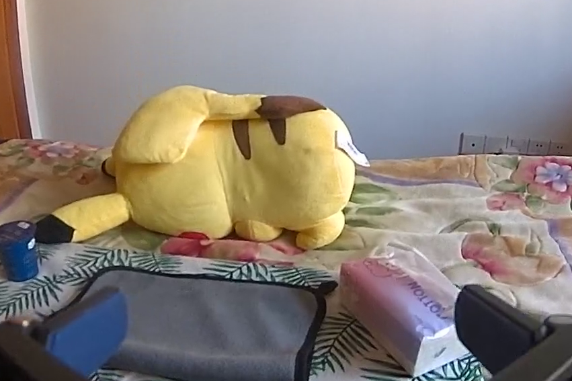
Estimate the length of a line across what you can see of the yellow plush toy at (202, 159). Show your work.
Actual size ≈ 21.2 cm
Opposite edges: (201, 233), (204, 89)
Size in pixels = √((204 − 201)² + (233 − 89)²) = 144 px
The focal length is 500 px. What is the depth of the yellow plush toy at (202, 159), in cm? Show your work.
Distance = focal length × actual size / size in pixels = 500 × 21.2 / 144 = 73.6 cm
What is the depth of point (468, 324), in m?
0.118
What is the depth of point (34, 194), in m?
0.827
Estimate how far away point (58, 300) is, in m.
0.543
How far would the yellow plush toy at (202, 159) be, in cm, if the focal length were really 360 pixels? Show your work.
Distance = focal length × actual size / size in pixels = 360 × 21.2 / 144 = 53.0 cm
